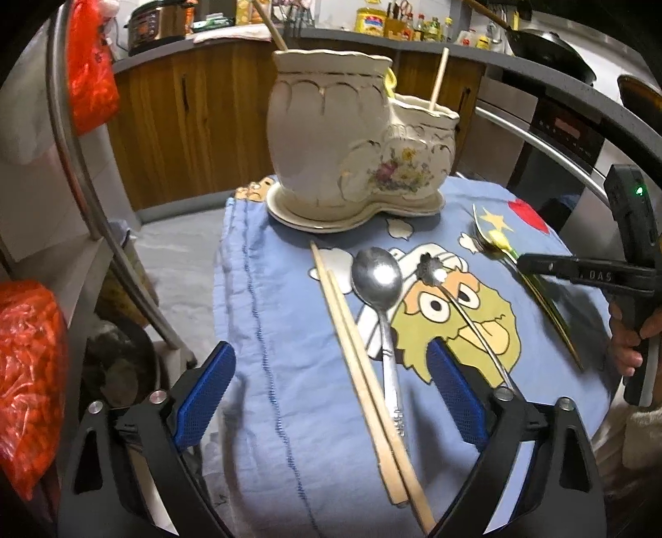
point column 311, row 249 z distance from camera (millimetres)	209
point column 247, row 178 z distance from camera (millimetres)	1020
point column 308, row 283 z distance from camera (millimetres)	186
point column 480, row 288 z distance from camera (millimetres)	198
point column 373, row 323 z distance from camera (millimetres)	168
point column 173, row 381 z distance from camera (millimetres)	461
